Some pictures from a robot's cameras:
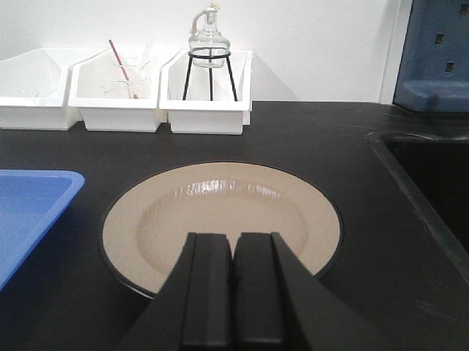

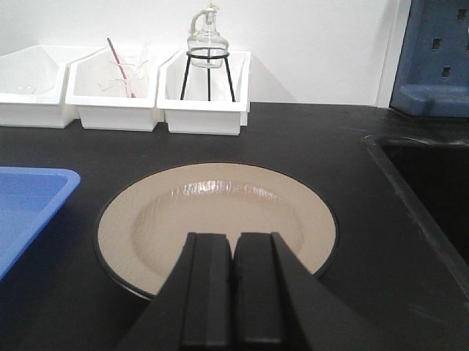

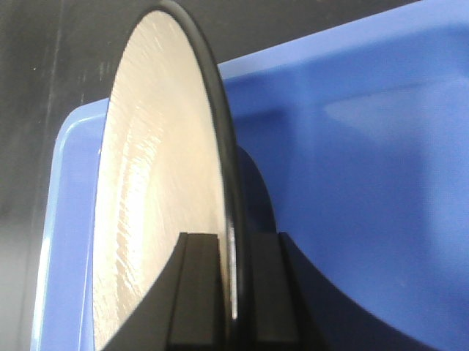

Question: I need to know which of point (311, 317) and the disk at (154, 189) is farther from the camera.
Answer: The disk at (154, 189).

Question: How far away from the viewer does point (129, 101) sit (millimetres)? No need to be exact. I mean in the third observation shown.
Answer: Roughly 205 mm.

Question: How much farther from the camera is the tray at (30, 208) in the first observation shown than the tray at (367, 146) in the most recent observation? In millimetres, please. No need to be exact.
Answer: 250 mm.

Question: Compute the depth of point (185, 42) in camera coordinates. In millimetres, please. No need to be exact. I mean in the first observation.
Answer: Roughly 777 mm.

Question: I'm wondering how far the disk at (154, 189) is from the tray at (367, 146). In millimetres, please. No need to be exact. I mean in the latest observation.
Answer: Roughly 117 mm.

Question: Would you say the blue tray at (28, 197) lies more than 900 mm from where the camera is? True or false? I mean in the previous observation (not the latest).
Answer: False.

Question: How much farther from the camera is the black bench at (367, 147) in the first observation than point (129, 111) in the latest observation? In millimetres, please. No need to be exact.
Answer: 391 mm.

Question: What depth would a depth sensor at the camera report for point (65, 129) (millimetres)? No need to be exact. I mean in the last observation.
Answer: Roughly 306 mm.

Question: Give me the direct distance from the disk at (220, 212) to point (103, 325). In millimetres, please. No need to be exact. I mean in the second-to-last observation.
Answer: Roughly 155 mm.

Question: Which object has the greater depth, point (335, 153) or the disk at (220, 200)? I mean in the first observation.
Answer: Point (335, 153).

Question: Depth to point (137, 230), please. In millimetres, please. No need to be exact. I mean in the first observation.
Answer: Roughly 344 mm.

